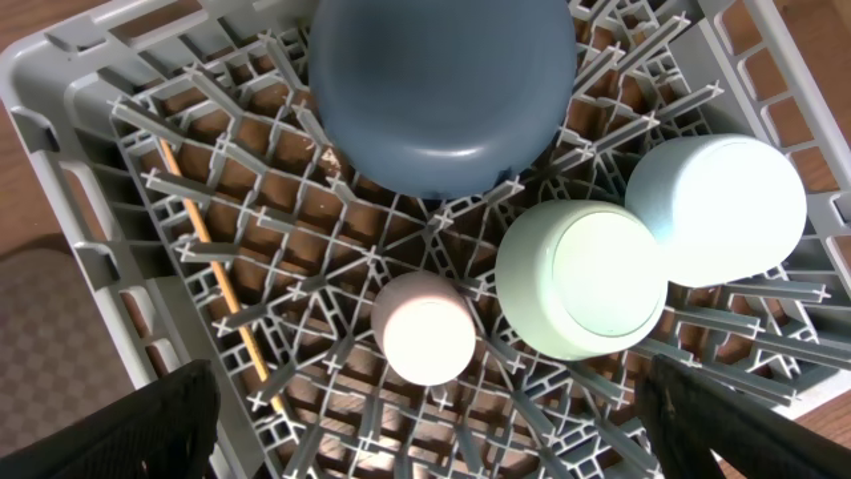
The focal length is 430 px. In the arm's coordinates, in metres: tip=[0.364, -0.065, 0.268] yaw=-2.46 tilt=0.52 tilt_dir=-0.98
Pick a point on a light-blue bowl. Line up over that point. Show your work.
Light-blue bowl: at (720, 206)
Going straight down, the gripper lands at: (408, 320)
Error right in the picture ≈ 0.213 m
Error up in the picture ≈ 0.075 m
Picture right, in the arm's axes = (cos(yaw), sin(yaw)) = (cos(-2.46), sin(-2.46)) = (-0.777, -0.630)
Picture up, in the arm's axes = (-sin(yaw), cos(yaw)) = (0.630, -0.777)
Move = error right × picture right + error up × picture up = 0.213 × (-0.777, -0.630) + 0.075 × (0.630, -0.777) = (-0.118, -0.192) m
New position = tip + move = (0.364, -0.065) + (-0.118, -0.192) = (0.246, -0.257) m
Distance to move = √((-0.118)² + (-0.192)²) = 0.225 m
Lined up to begin with (within 0.02 m)? 0.225 ≥ 0.02, so no
